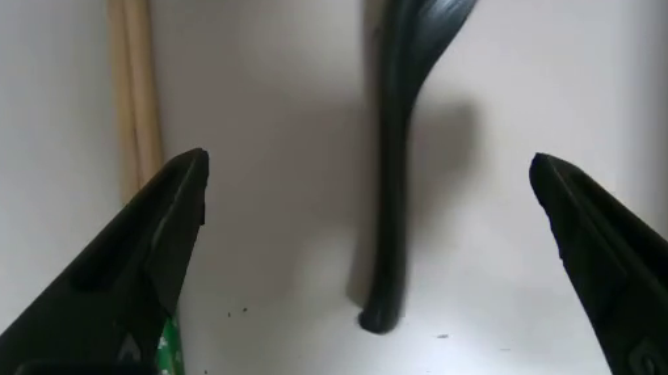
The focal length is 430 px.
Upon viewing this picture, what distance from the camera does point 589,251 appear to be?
98mm

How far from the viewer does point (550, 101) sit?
17.9cm

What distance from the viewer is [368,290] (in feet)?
0.592

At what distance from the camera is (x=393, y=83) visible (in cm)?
16.6

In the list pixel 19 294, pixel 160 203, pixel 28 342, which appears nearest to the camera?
pixel 28 342

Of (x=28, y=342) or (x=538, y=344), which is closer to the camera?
(x=28, y=342)

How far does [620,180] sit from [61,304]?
0.206m

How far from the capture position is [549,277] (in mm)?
188

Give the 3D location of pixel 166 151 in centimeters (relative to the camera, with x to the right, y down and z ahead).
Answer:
(-6.6, -1.4, 17.0)

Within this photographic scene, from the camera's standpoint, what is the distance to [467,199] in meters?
0.183

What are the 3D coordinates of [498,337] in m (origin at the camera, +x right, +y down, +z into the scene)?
(0.071, 0.065, 0.187)

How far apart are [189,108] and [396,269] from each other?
10.6 cm

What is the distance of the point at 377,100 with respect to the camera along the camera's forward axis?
17.4 centimetres

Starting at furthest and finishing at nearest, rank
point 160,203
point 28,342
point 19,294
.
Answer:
point 19,294, point 160,203, point 28,342

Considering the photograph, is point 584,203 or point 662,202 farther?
point 662,202

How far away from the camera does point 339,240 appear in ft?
0.591

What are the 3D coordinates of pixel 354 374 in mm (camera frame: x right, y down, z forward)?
(9, 77, 179)

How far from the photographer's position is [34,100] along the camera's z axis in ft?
0.550

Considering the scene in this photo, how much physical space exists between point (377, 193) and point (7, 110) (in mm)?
148

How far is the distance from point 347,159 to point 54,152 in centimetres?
11.6

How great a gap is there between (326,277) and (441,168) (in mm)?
66

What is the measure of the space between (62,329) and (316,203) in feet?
0.380

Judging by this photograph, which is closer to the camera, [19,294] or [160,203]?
[160,203]
